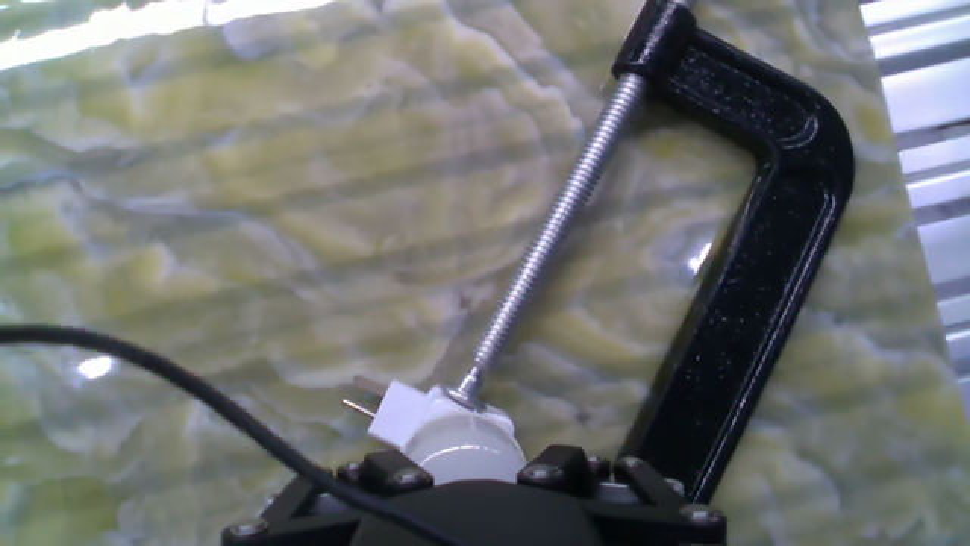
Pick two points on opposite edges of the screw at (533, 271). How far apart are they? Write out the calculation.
Real span ≈ 17.4 cm
Edges: (466, 398), (638, 75)
Span in pixels = √((638 - 466)² + (398 - 75)²) = 366 px
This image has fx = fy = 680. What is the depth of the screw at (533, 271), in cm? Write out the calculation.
Depth = focal length · real span / span in pixels = 680 · 17.4 / 366 = 32.3 cm
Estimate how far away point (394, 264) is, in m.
0.343
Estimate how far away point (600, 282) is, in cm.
34.5
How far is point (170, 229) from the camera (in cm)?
34.2
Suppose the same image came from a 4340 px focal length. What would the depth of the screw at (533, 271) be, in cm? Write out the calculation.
Depth = focal length · real span / span in pixels = 4340 · 17.4 / 366 = 206.3 cm
